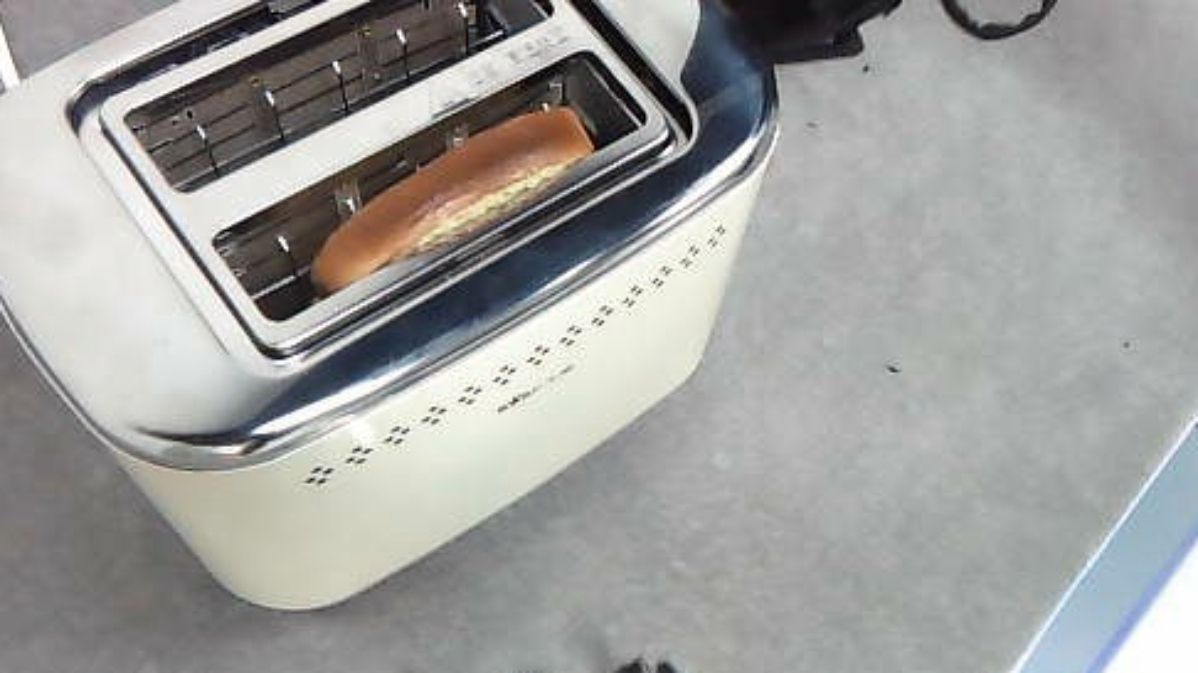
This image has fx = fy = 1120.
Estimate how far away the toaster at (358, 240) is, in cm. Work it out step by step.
True span ≈ 24.3 cm
Endpoints: (70, 405), (736, 25)
Apparent span = √((736 − 70)² + (405 − 25)²) = 767 px
Depth = focal length × true span / apparent span = 1120 × 24.3 / 767 = 35.5 cm
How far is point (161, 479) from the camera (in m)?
0.327
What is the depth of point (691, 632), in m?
0.489
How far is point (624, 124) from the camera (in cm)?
37.3
